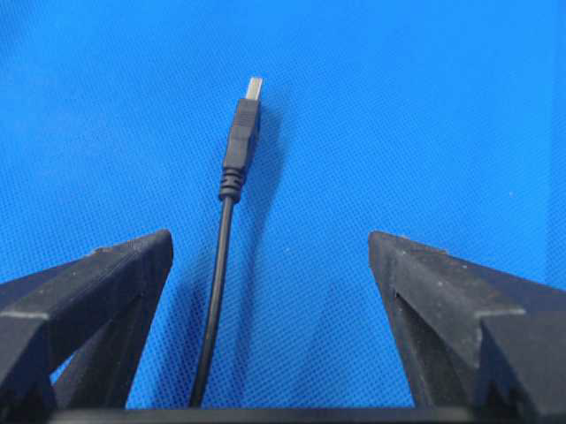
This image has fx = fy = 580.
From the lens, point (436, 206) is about 19 cm away.
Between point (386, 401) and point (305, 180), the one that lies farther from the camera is point (305, 180).
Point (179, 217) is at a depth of 18 cm.
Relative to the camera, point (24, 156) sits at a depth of 19 cm.
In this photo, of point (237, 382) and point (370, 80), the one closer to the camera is point (237, 382).
